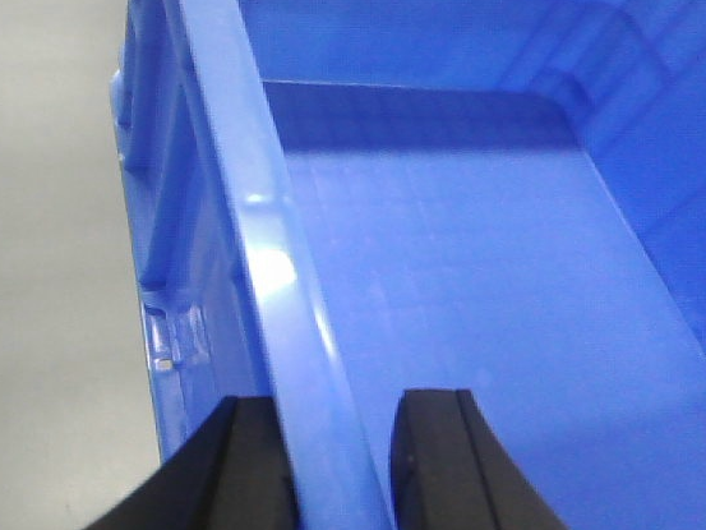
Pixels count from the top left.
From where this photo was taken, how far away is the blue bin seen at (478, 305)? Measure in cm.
The camera is 34.9 cm from the blue bin seen at (478, 305).

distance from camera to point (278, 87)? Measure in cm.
It's about 35.9 cm away.

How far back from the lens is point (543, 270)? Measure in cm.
The camera is 36.4 cm from point (543, 270).

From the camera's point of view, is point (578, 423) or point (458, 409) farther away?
I think point (578, 423).

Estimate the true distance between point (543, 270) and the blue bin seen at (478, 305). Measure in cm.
They're about 4.7 cm apart.

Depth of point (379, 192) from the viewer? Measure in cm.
The depth is 35.0 cm.

